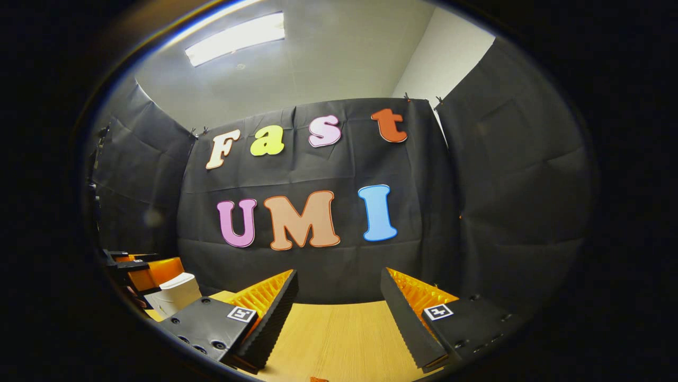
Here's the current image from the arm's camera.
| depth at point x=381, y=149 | 88 centimeters |
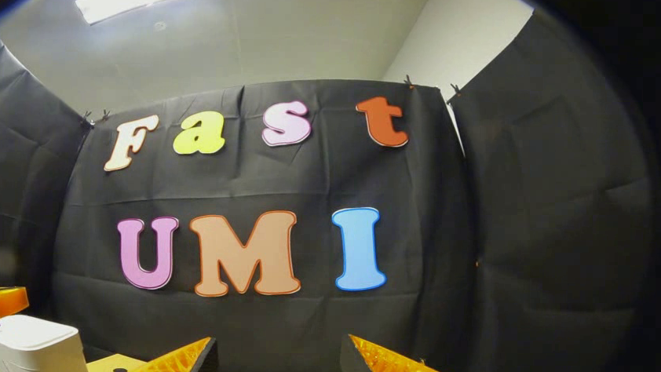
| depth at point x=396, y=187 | 92 centimeters |
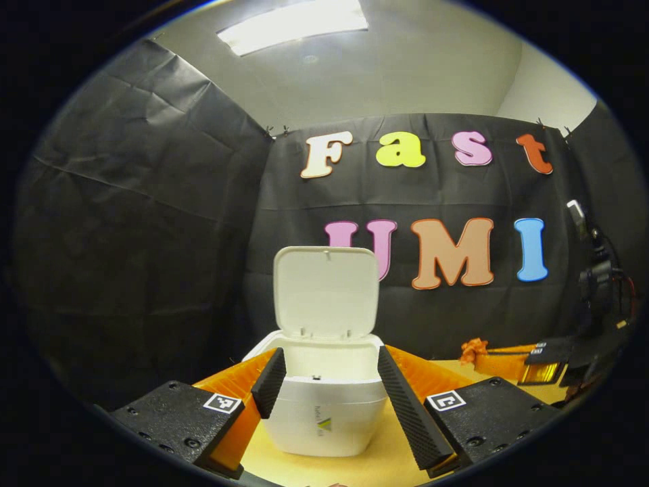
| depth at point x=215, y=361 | 69 centimeters |
